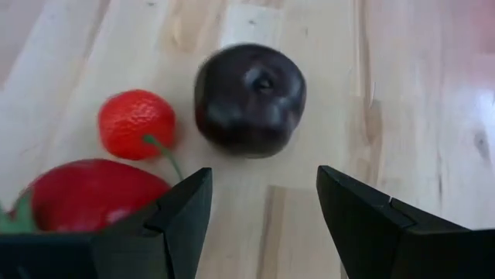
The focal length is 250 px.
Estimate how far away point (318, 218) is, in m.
0.139
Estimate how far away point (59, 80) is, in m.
0.164
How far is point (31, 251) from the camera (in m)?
0.035
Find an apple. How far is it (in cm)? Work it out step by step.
Location: (250, 88)
Edge pixels: (238, 154), (259, 45)
Size in the image = sqrt((259 - 238)^2 + (154 - 45)^2) = 111 px
Actual size ≈ 5.3 cm
Depth = focal length * actual size / size in the image = 250 * 5.3 / 111 = 11.9 cm
